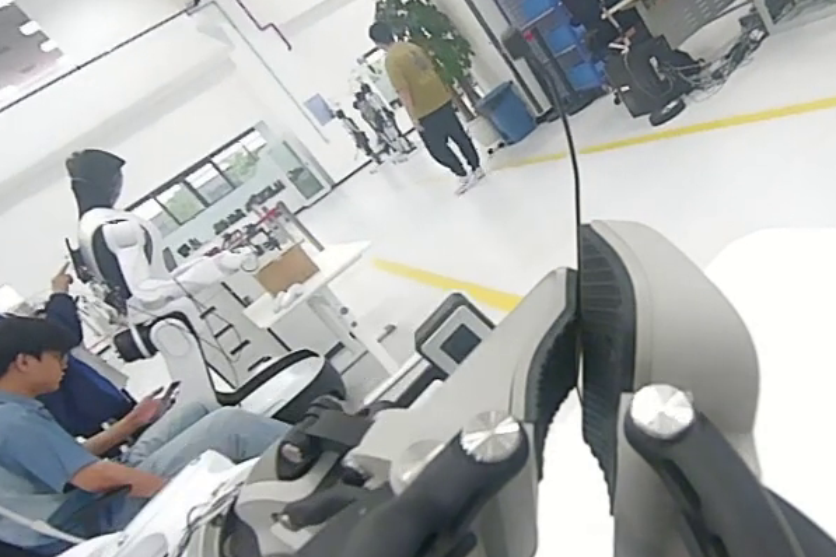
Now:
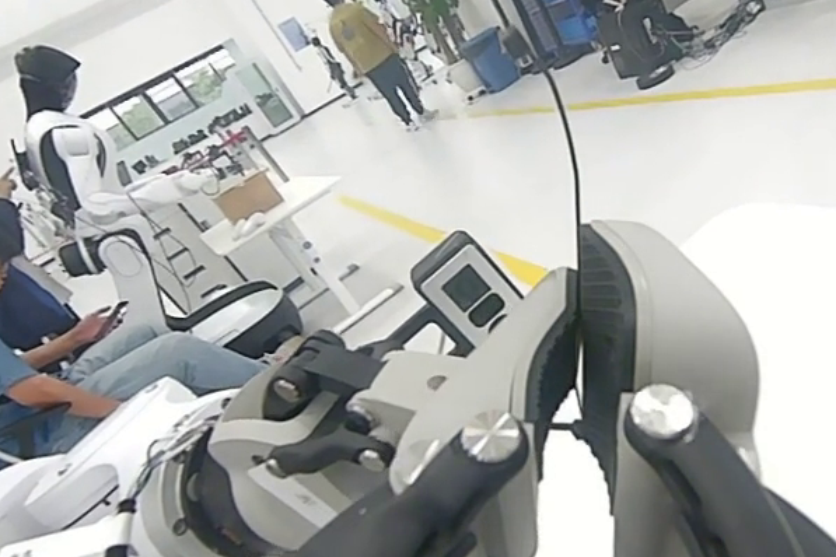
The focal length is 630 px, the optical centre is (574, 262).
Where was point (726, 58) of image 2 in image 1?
[734, 86]
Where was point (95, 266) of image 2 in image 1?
[148, 350]
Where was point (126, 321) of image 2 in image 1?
[179, 400]
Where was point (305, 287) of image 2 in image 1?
[346, 352]
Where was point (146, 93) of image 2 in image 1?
[186, 180]
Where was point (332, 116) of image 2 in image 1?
[361, 183]
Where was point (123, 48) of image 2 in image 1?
[164, 140]
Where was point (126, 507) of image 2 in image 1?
out of view
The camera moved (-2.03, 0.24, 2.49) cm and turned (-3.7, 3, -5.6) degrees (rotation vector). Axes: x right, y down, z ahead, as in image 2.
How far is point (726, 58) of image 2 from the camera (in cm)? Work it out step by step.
Same point in image 1: (734, 86)
Lens distortion: small
With the camera's turn undone = (734, 86) rotated by (3.7, -3, 5.6) degrees = (721, 59)
Parallax in x = 721 - 726 = -5 px, too small to triangulate
Depth ≈ 364.5 cm
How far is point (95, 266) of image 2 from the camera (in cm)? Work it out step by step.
Same point in image 1: (148, 350)
Lens distortion: small
With the camera's turn undone = (148, 350) rotated by (3.7, -3, 5.6) degrees = (96, 267)
Parallax in x = 96 - 95 = 1 px, too small to triangulate
Depth ≈ 253.0 cm
